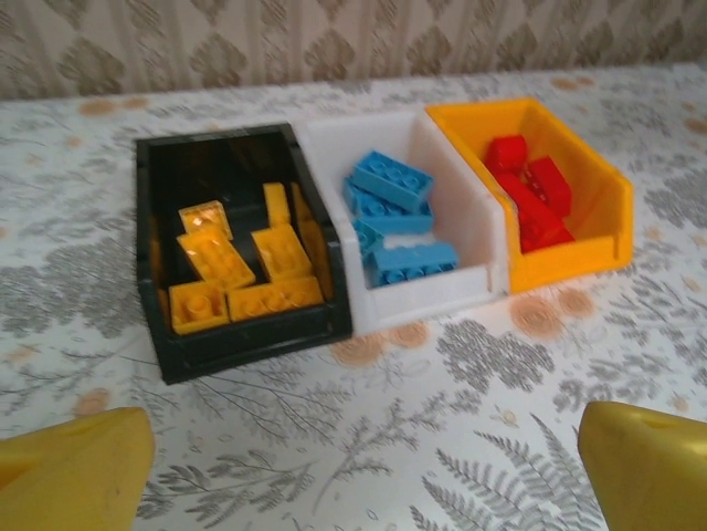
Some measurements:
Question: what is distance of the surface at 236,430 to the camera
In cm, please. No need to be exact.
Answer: Roughly 27 centimeters.

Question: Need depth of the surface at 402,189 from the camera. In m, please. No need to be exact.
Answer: Its depth is about 0.35 meters.

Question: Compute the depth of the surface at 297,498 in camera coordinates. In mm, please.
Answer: Roughly 245 millimeters from the viewpoint.

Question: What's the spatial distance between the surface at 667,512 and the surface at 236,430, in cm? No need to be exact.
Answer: Just about 24 centimeters.

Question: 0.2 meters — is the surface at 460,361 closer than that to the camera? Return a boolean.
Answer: False

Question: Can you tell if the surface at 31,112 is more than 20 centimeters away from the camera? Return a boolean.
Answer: True

